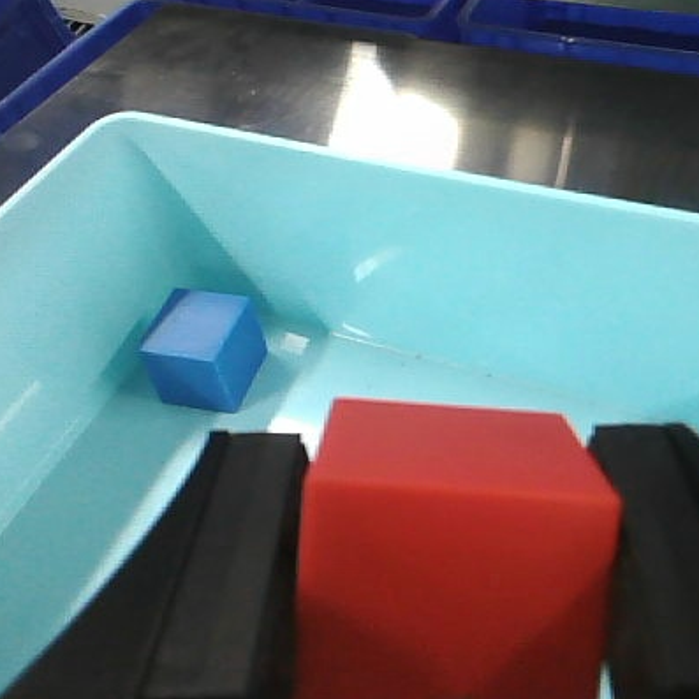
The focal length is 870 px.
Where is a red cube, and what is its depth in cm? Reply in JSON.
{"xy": [456, 543], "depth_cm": 9.3}
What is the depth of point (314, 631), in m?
0.092
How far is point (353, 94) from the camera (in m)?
0.533
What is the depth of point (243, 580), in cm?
8.0
